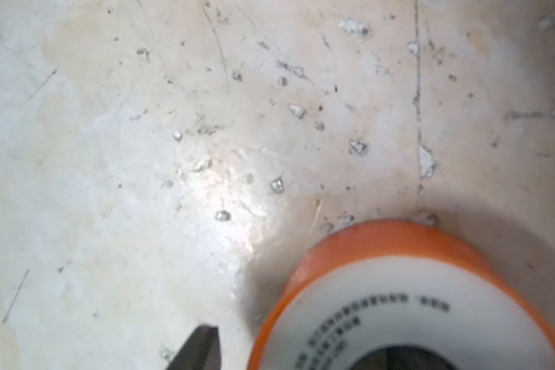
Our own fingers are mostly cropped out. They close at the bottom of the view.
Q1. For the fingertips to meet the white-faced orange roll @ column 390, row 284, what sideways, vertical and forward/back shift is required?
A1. Right: 2.0 centimetres, then up: 2.7 centimetres, then back: 0.6 centimetres

